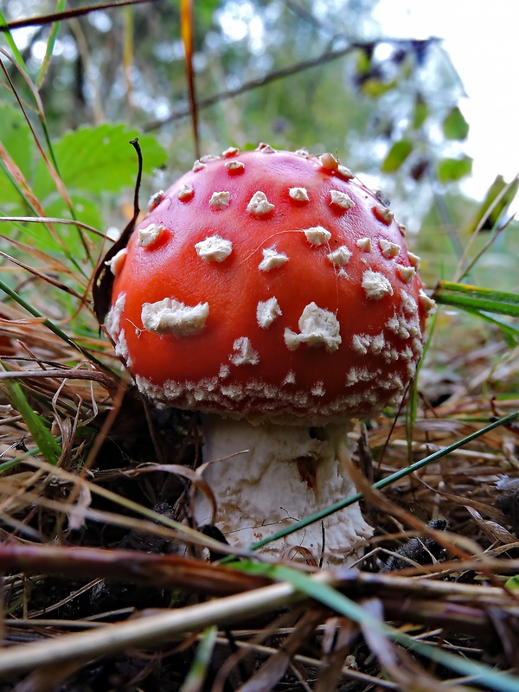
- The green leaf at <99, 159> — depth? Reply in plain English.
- Around 0.230 m.
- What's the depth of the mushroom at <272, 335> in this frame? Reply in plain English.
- Somewhere near 0.141 m.
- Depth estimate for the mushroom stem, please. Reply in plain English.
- Depth: 0.163 m.
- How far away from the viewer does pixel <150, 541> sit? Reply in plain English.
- Depth: 0.144 m.
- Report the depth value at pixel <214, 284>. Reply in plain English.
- Roughly 0.143 m.
